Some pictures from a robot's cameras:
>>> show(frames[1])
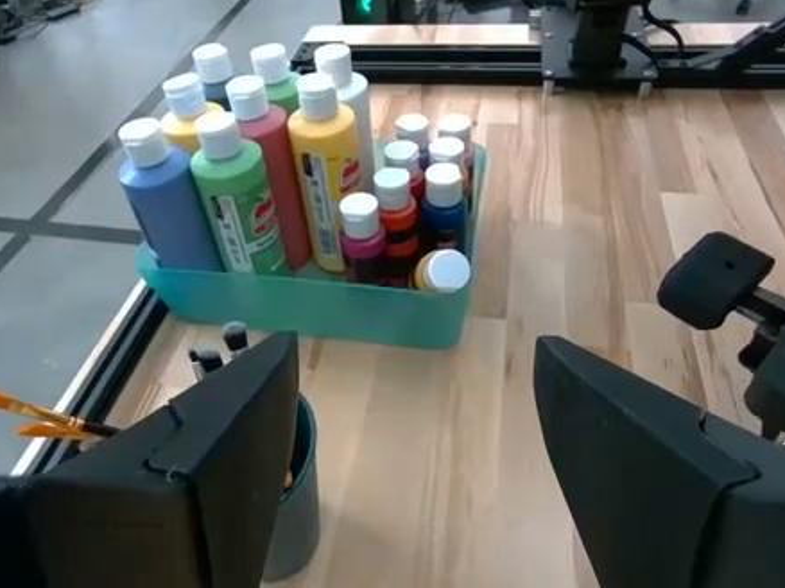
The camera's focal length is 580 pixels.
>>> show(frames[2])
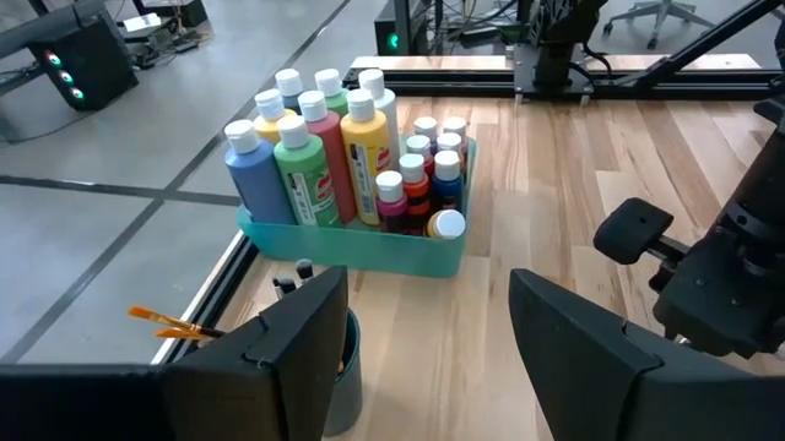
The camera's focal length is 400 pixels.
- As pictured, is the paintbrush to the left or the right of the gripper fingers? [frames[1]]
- Left
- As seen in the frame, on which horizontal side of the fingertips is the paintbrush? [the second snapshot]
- Left
